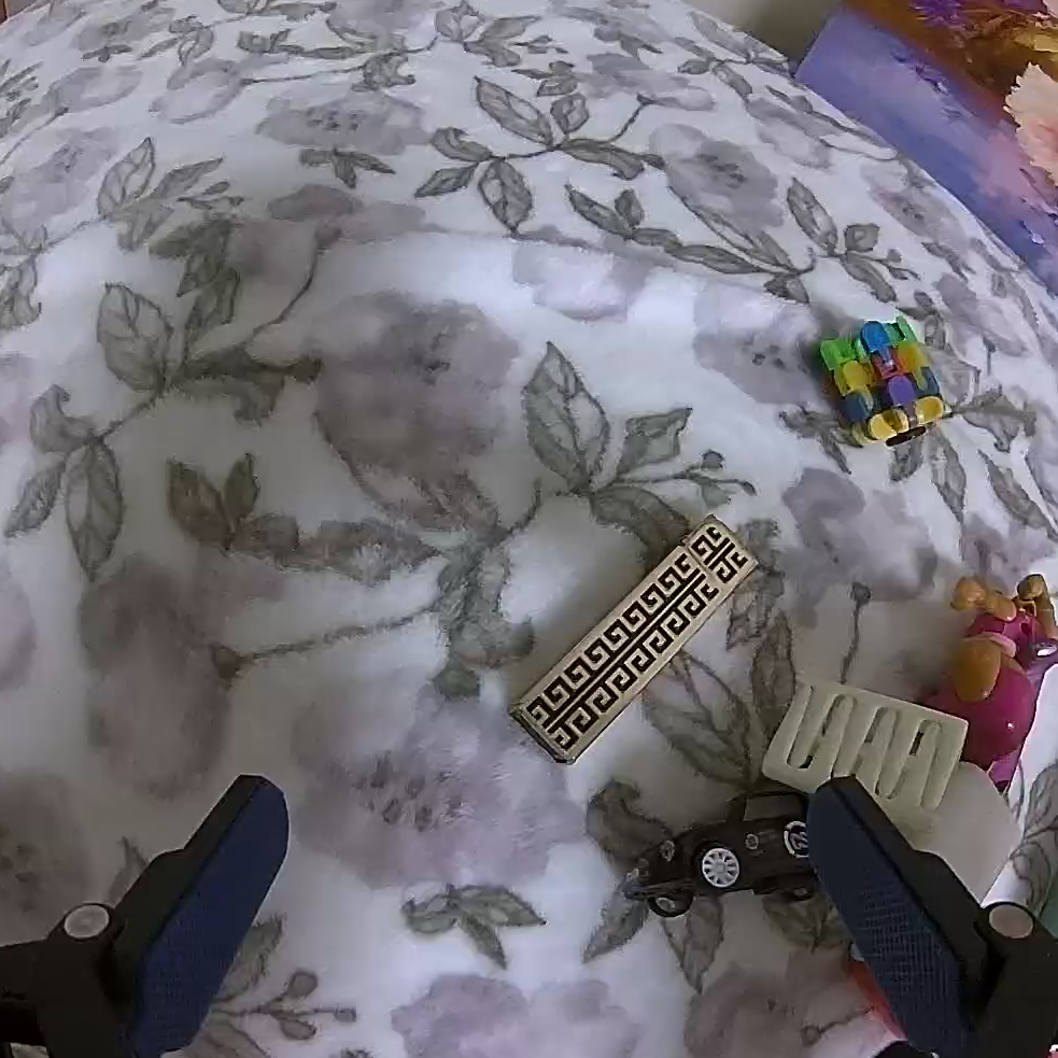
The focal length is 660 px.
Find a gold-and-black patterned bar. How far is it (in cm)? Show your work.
Location: (631, 640)
Endpoints: (609, 613), (664, 667)
Apparent size = √((664 − 609)² + (667 − 613)²) = 77 px
Actual size ≈ 2.0 cm
Distance = focal length × actual size / apparent size = 660 × 2.0 / 77 = 17.1 cm
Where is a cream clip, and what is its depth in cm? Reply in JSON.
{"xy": [865, 738], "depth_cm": 15.1}
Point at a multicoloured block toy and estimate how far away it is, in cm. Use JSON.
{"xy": [883, 378], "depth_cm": 19.2}
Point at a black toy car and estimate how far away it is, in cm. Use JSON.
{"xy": [725, 854], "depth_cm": 14.2}
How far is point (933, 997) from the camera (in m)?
0.062
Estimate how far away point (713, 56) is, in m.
0.281
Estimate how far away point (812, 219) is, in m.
0.251
